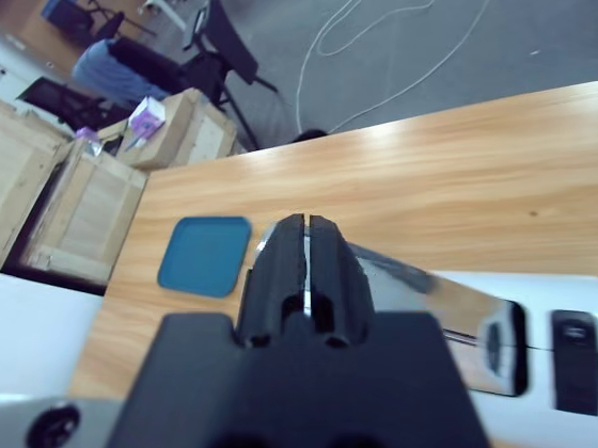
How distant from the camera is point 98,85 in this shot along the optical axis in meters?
1.395

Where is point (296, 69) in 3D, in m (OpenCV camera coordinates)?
(-0.018, -1.016, 2.139)

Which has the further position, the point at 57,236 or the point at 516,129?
the point at 57,236

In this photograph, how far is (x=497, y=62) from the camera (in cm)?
138.0

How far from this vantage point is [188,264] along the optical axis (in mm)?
684

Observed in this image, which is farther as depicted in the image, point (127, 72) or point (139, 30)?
point (139, 30)

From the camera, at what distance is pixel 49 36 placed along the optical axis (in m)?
3.282

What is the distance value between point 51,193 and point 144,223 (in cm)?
37.5

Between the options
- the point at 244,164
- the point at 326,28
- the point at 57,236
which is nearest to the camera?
the point at 244,164

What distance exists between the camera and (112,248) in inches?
42.45

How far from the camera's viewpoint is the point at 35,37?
318.0 centimetres

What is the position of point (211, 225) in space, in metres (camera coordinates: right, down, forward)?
(-0.191, 0.004, 0.696)

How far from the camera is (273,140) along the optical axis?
1.965 m

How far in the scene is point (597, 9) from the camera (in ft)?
4.059

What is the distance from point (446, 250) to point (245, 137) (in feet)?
5.705

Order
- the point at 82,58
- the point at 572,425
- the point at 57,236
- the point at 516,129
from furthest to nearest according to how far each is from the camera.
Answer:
the point at 82,58
the point at 57,236
the point at 516,129
the point at 572,425

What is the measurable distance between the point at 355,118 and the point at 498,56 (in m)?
0.660

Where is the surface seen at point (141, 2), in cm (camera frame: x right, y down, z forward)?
(-196.1, -275.9, 402.3)

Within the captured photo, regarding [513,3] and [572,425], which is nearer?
[572,425]

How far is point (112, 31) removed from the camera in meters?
3.720

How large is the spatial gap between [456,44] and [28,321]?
194.4cm

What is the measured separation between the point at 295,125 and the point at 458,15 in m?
0.977

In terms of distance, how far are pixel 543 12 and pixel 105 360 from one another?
2032mm
